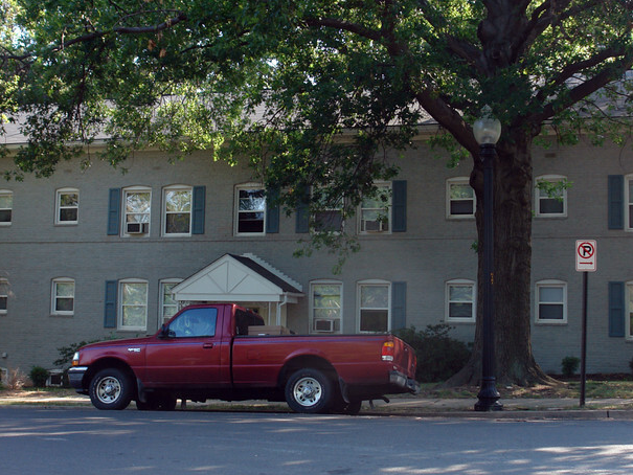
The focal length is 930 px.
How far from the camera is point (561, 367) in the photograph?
80.5ft

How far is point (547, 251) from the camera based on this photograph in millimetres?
25084

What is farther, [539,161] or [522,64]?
[539,161]

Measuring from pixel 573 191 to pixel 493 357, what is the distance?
1171 centimetres

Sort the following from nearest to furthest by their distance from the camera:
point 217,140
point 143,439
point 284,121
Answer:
point 143,439, point 284,121, point 217,140

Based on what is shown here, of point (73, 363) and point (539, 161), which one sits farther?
point (539, 161)

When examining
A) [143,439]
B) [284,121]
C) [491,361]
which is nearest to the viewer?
[143,439]

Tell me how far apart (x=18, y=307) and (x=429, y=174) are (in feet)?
44.2

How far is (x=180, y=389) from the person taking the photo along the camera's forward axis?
14.8 m

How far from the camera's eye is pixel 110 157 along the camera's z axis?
2100 cm

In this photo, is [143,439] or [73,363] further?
[73,363]

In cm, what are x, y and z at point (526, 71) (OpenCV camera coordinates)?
(365, -288, 1618)

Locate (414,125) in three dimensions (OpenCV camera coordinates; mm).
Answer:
(1832, -2101, 17378)

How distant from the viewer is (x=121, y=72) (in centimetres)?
1592

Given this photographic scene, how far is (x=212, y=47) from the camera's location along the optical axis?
13705mm

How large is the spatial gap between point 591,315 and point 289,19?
1445cm

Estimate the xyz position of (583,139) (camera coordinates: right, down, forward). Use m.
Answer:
(7.00, -2.58, 24.64)

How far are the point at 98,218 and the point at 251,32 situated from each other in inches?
652

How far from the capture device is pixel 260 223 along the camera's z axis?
27.5 m

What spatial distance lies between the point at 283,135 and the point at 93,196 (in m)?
11.0

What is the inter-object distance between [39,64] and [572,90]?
9489 mm

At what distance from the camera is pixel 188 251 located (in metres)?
27.9

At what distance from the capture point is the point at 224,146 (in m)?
24.2
